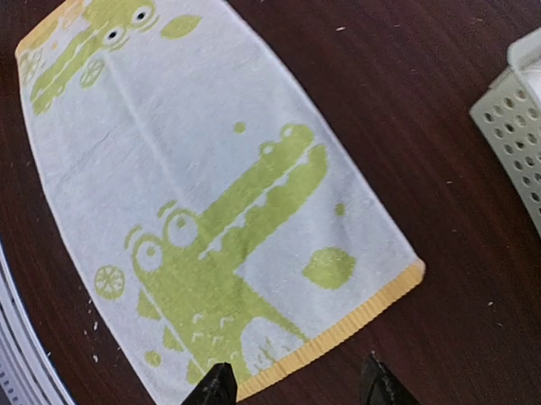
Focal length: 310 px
Query: Break down the path from the hand to the basket @ 533,152 into its three gripper-frame parts. Reply in plain English.
Result: 6.6 inches right, 2.3 inches up and 4.3 inches forward to reach the basket @ 533,152.
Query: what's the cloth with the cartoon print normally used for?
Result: drying or wiping things
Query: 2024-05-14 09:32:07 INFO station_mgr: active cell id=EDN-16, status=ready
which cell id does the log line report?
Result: The log reports cell id EDN-16.
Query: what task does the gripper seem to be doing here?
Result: handling or folding a towel
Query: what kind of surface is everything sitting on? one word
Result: table
